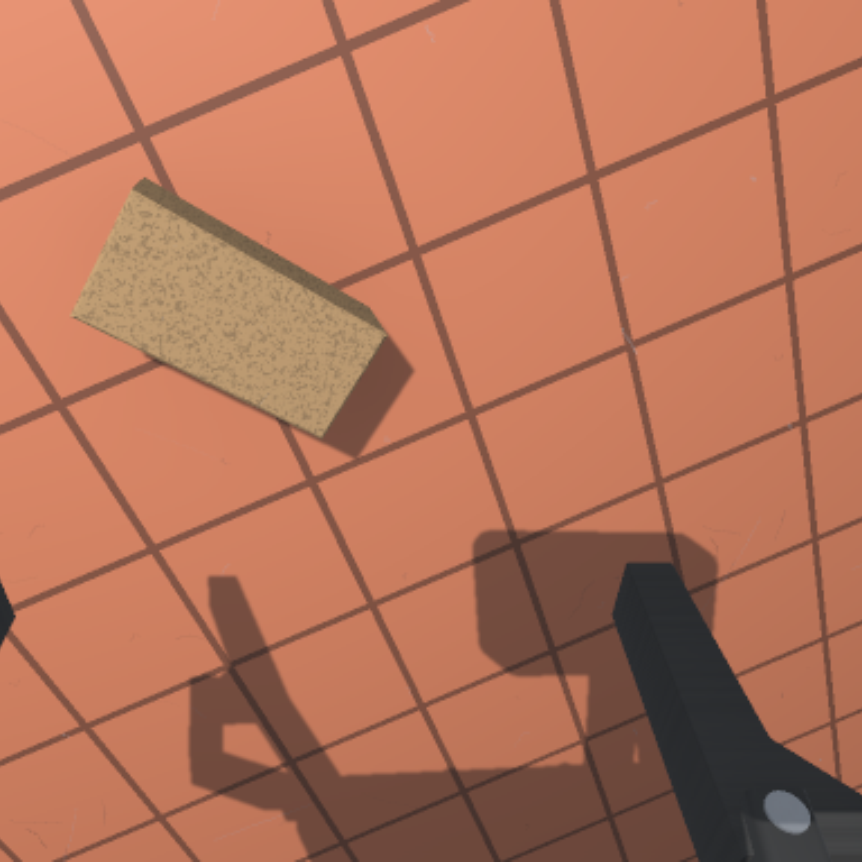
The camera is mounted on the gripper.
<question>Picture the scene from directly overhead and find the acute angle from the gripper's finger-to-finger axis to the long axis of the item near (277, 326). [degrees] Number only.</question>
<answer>32</answer>
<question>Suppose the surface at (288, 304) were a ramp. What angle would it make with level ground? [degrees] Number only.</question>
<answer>0</answer>
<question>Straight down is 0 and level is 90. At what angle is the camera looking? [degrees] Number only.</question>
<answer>29</answer>
